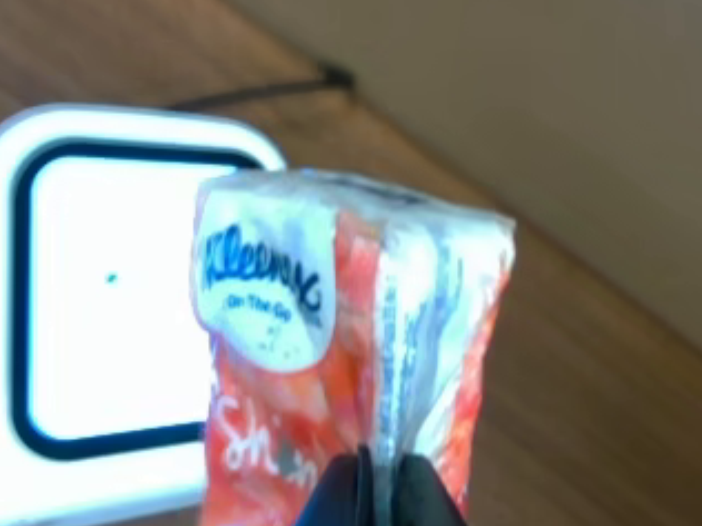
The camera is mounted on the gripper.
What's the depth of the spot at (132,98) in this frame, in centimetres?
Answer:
29.8
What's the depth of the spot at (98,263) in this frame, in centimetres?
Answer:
19.6
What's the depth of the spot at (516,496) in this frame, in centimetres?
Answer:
35.2
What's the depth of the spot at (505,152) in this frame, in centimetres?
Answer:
34.9
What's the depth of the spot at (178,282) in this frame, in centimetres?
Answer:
20.9
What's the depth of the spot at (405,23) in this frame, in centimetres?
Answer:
30.0
